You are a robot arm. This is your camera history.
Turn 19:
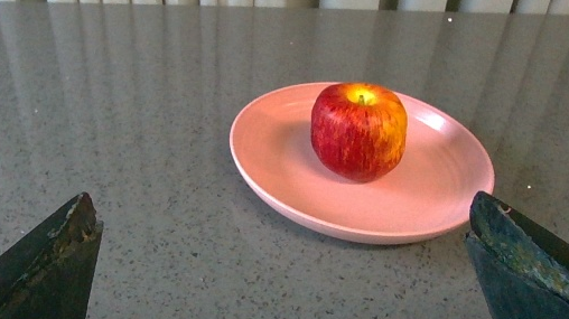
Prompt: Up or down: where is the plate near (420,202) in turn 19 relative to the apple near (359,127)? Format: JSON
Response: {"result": "down"}

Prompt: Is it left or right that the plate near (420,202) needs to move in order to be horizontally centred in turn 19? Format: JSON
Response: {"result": "left"}

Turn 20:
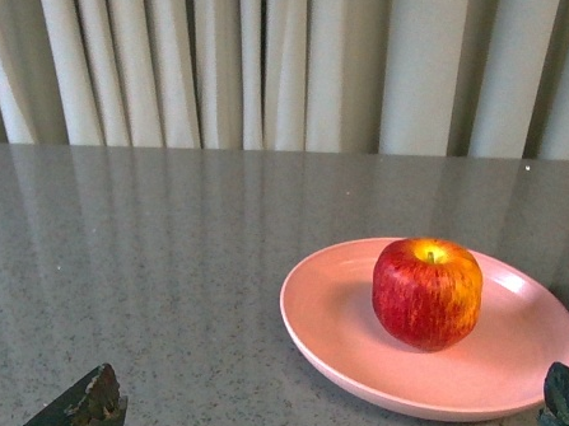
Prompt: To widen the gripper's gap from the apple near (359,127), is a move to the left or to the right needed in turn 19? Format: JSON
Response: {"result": "left"}

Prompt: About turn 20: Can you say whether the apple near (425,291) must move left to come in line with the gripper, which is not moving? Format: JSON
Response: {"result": true}

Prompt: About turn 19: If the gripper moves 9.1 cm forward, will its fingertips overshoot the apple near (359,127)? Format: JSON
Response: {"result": false}

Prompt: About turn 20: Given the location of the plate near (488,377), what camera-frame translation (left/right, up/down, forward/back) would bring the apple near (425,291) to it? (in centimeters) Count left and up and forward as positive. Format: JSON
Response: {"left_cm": -4.3, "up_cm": -5.4, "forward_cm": 1.1}

